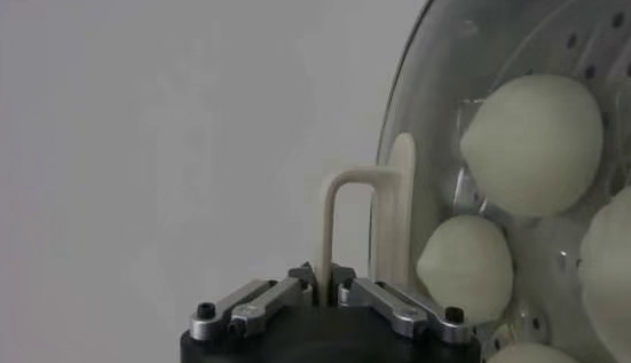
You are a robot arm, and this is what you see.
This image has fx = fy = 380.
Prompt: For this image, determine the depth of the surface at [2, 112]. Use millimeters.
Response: About 455 millimeters from the camera.

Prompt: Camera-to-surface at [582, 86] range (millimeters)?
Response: About 200 millimeters from the camera.

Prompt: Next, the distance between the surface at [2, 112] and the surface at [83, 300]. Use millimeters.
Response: Best guess: 260 millimeters.

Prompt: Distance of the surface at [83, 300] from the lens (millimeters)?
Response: The depth is 490 millimeters.

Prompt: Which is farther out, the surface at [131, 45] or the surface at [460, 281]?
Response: the surface at [131, 45]

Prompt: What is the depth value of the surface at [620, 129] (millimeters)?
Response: It's 178 millimeters away.

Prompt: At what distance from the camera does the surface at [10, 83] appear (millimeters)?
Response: I'd estimate 450 millimeters.

